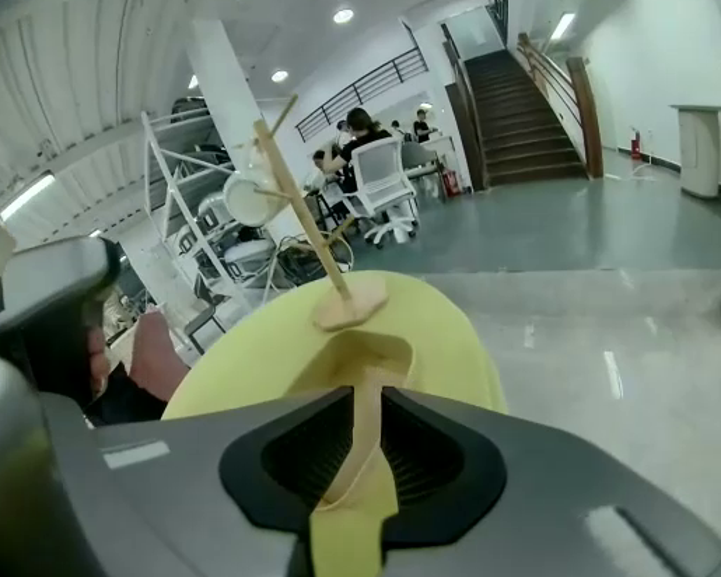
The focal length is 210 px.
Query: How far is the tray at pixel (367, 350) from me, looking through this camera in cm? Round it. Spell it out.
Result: Thirty centimetres.
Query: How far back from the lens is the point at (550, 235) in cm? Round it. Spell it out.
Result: Ninety-six centimetres.
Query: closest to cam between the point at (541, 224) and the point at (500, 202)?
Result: The point at (541, 224).
